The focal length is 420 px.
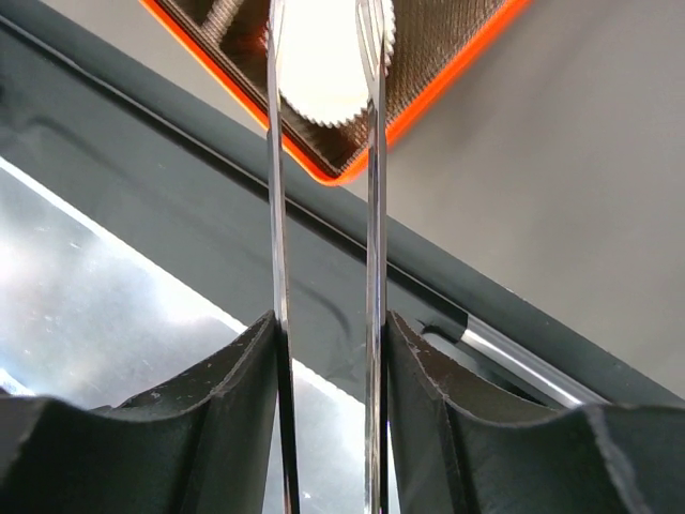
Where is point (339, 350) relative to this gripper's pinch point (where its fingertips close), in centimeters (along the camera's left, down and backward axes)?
(-0.2, 5.2, -18.6)

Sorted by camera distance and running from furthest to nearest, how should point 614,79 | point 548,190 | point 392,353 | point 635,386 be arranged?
point 635,386 > point 548,190 > point 614,79 > point 392,353

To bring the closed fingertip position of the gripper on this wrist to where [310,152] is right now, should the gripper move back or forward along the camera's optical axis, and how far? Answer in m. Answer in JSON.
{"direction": "forward", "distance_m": 0.075}

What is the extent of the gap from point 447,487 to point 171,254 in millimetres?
344

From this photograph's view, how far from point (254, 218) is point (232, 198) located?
0.022 m

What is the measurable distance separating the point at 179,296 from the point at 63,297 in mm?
175

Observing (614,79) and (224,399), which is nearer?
(224,399)

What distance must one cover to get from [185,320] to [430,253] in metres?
0.243

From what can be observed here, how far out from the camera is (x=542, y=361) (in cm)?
28.6

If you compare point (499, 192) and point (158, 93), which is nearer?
point (499, 192)

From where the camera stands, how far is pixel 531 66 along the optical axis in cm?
21.2

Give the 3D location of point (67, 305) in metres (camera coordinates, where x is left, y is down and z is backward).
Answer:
(0.305, 0.050, -0.461)

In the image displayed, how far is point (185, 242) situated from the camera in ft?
1.152

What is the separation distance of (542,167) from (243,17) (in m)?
0.180

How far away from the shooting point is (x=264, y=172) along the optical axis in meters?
0.308

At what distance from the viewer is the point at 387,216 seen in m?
0.282

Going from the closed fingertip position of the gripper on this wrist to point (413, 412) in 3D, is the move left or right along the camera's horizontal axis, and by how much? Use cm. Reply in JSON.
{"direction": "right", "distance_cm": 1.8}

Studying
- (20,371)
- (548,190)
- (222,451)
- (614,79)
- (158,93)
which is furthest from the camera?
(20,371)

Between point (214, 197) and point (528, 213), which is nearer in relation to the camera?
point (528, 213)

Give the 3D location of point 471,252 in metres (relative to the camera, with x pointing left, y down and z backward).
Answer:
(-0.082, -0.005, -0.265)

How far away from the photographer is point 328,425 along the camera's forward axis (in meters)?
0.379

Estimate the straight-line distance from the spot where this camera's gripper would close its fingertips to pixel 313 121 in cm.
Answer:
13.1

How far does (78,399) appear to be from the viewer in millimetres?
540

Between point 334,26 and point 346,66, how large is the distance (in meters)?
0.020

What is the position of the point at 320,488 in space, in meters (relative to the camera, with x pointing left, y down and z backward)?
(0.022, 0.233, -0.426)

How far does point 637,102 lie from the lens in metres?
0.201

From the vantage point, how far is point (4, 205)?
0.429 meters
